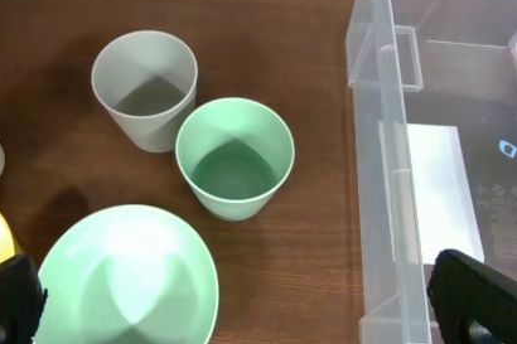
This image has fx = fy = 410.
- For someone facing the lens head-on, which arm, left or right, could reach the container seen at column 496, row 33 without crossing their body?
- Left
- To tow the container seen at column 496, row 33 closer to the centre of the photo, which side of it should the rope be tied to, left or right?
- Left
